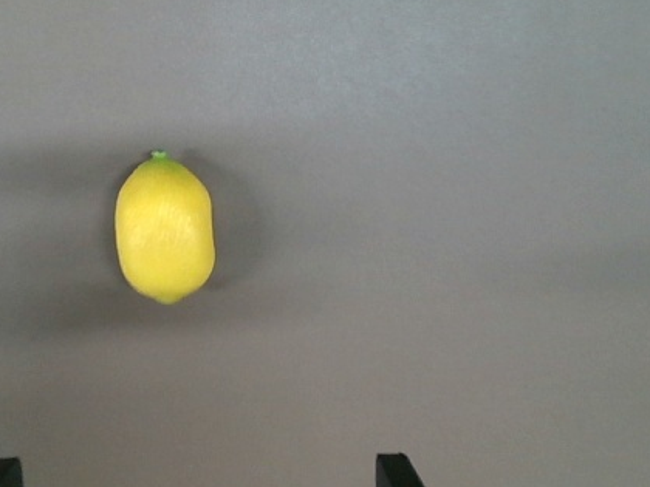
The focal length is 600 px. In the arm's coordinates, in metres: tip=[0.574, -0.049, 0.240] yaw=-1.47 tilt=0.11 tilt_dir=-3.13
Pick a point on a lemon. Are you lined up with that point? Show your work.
Lemon: pixel (164, 229)
Going straight down, the gripper lands at: (223, 253)
Offset right in the picture ≈ -0.033 m
Offset up in the picture ≈ 0.025 m
Picture right, in the arm's axes = (cos(yaw), sin(yaw)) = (cos(-1.47), sin(-1.47)) = (0.101, -0.995)
Picture up, in the arm's axes = (-sin(yaw), cos(yaw)) = (0.995, 0.101)
Move = offset right × picture right + offset up × picture up = -0.033 × (0.101, -0.995) + 0.025 × (0.995, 0.101) = (0.022, 0.035) m
Target = tip + move = (0.574, -0.049) + (0.022, 0.035) = (0.596, -0.014) m
Distance to move = √(0.022² + 0.035²) = 0.041 m
Lined up (within 0.02 m)? 0.041 ≥ 0.02, so no
